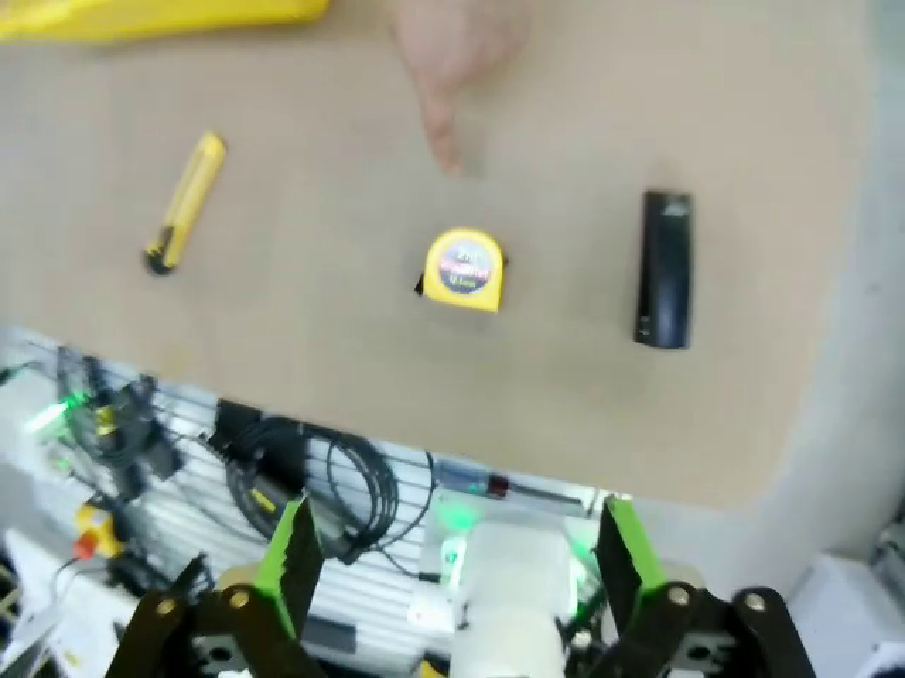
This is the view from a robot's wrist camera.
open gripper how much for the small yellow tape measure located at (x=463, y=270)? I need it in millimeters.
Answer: 59
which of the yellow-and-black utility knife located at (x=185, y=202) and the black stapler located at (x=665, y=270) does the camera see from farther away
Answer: yellow-and-black utility knife
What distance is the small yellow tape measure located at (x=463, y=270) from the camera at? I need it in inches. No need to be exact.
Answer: 15
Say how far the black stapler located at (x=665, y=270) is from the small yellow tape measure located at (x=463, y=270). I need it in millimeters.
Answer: 148
